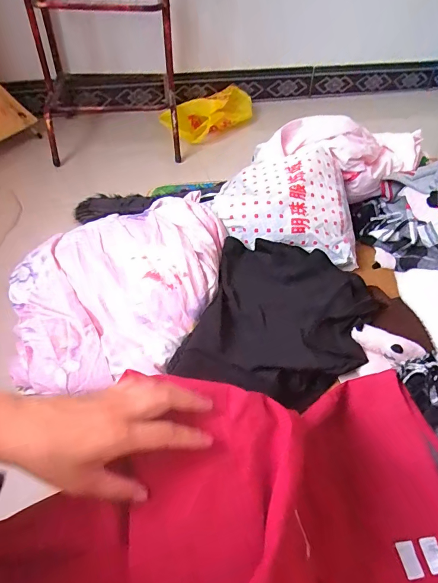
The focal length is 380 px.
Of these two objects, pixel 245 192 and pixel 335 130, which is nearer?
pixel 245 192

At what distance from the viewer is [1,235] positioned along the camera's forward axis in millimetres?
1054

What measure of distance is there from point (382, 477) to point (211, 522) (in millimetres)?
335

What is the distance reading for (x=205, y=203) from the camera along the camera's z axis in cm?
83.2

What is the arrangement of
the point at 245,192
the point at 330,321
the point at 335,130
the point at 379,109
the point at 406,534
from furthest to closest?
1. the point at 379,109
2. the point at 335,130
3. the point at 245,192
4. the point at 330,321
5. the point at 406,534

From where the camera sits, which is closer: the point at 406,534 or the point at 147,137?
the point at 406,534

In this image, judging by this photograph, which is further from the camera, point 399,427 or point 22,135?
point 22,135

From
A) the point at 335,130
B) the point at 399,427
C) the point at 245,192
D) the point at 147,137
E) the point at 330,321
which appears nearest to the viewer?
the point at 399,427

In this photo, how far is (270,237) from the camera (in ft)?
2.61

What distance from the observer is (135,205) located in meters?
0.93

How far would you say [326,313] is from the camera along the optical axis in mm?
694

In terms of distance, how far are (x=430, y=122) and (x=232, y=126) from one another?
3.470 ft

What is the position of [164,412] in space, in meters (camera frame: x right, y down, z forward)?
(-0.046, 0.103, 0.315)

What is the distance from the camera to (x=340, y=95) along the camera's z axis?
156.5 cm

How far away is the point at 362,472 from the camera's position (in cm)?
53.3

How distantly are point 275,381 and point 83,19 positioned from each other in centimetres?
101.3

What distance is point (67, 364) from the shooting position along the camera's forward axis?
597 millimetres

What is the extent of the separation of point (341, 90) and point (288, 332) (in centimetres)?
130.2

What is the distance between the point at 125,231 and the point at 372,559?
655 mm

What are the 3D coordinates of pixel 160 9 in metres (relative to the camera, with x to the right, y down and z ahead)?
(-0.150, -0.730, 1.014)

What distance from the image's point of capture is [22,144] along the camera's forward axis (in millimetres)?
1153

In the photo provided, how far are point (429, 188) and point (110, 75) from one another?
3.396 ft

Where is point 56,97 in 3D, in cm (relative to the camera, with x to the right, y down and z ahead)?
(-47.5, -56.4, 113.1)
